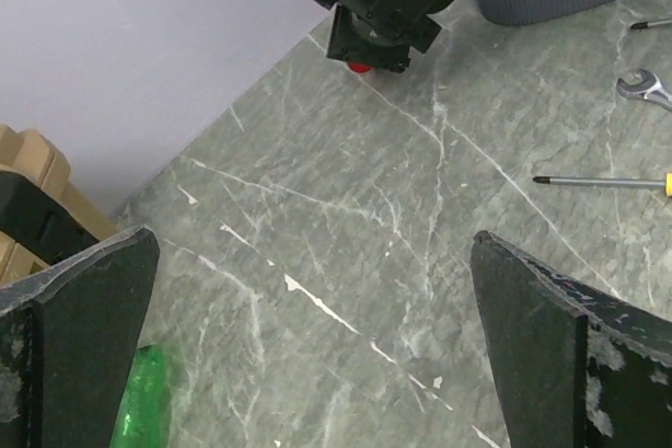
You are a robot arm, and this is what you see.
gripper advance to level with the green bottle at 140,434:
2.7 cm
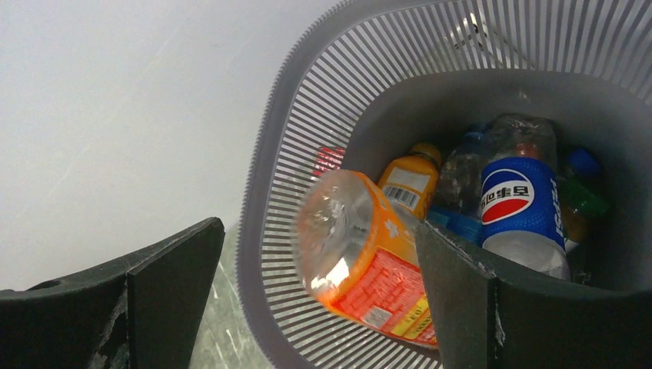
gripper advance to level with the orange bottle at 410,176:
13.9 cm
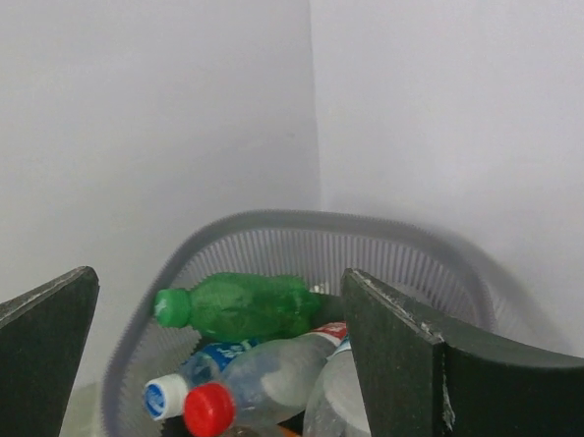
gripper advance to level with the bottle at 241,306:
10.5 cm
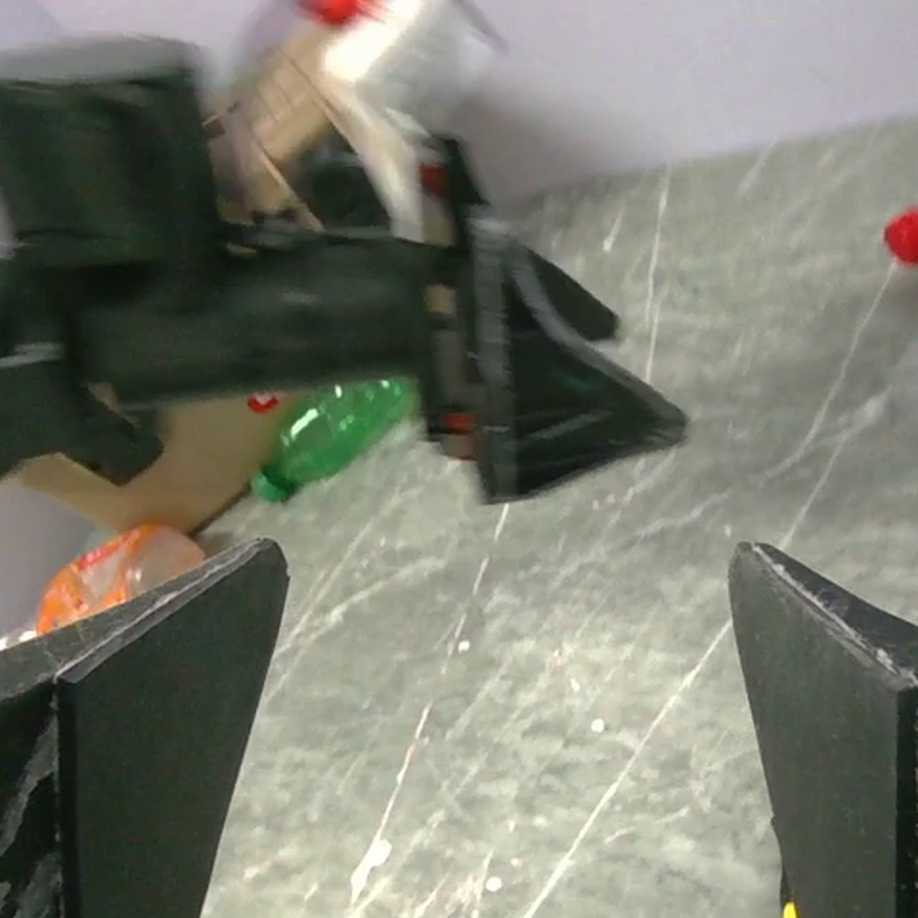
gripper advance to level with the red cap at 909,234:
33.3 cm
